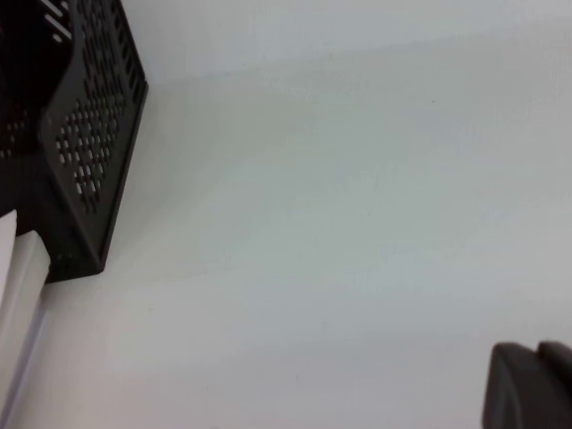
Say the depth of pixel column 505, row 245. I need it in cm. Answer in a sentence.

Pixel column 505, row 245 sits about 36 cm away.

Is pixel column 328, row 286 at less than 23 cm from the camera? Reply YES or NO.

NO

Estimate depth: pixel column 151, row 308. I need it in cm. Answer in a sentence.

It's about 36 cm away.

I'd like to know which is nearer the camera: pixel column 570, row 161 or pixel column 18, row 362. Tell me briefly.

Pixel column 18, row 362, by the look of it.

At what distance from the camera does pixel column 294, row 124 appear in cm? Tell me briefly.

Approximately 50 cm.

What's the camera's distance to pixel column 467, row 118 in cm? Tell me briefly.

Approximately 47 cm.

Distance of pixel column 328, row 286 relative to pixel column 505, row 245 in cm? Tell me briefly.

About 11 cm.

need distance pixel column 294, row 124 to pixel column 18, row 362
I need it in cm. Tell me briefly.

28 cm or so.

